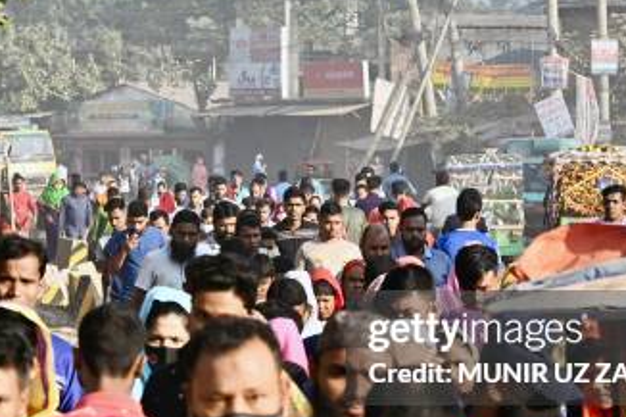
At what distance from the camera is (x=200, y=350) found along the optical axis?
526 cm

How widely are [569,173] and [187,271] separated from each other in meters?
17.3

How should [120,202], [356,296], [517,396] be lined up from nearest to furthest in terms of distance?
1. [517,396]
2. [356,296]
3. [120,202]

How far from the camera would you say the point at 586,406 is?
7326 millimetres

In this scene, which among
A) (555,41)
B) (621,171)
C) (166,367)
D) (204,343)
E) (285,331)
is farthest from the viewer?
(555,41)

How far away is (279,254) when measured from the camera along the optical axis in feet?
55.3

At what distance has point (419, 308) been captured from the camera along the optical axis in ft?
28.3

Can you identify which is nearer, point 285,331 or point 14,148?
point 285,331

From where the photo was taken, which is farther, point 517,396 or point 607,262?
point 607,262

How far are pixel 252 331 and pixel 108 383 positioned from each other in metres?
1.95

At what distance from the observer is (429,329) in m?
6.78

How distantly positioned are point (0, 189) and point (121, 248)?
19.8 feet

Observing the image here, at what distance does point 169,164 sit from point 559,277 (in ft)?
213

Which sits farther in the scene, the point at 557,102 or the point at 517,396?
the point at 557,102

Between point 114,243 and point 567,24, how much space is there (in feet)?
176

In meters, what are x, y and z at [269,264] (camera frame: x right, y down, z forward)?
(-0.23, 0.29, 12.92)

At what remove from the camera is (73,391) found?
341 inches

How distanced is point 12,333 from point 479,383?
128 cm

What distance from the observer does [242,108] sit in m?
78.8

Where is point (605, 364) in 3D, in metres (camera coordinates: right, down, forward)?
(0.87, 0.46, 7.29)

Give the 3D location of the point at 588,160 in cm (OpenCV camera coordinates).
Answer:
(293, -51, 2610)

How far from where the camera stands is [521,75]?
70412mm

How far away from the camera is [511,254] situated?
1223 inches
